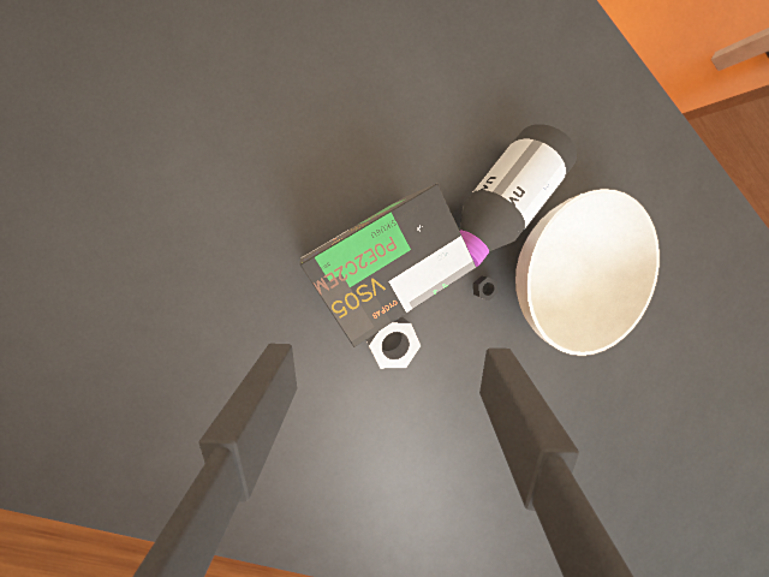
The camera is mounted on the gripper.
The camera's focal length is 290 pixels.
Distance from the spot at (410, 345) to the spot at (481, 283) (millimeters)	86
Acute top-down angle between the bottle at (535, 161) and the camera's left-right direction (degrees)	50
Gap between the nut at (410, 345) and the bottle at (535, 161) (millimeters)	70
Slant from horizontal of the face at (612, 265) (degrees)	45
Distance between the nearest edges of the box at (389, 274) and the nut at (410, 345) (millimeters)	14
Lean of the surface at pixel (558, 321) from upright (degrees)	50
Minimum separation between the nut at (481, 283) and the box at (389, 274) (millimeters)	43
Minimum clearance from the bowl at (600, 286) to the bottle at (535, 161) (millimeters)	8
